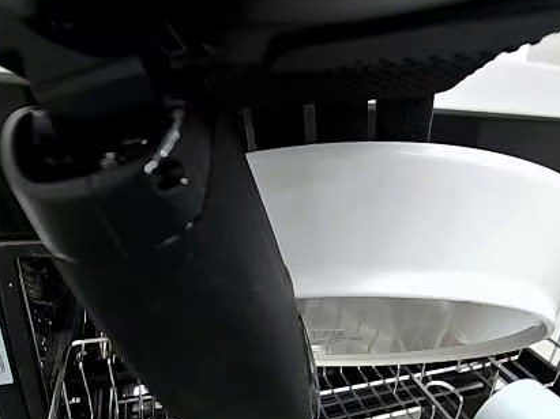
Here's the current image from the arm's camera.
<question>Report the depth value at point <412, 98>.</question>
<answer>9.7 centimeters</answer>
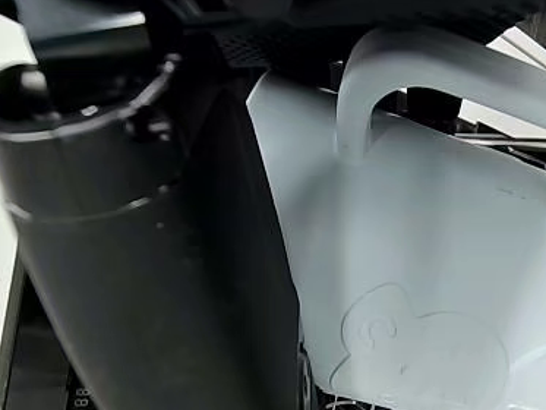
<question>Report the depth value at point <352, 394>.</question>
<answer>10.0 centimeters</answer>
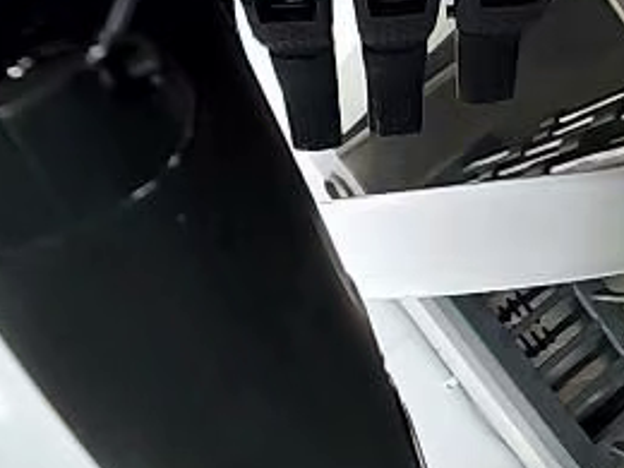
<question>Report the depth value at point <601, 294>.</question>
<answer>40.5 centimeters</answer>
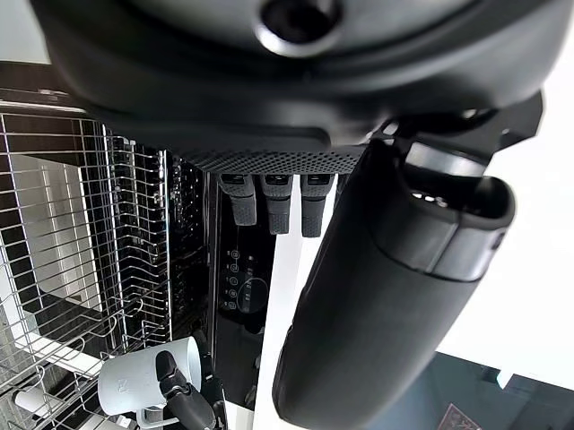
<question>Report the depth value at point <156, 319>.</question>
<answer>54.8 centimeters</answer>
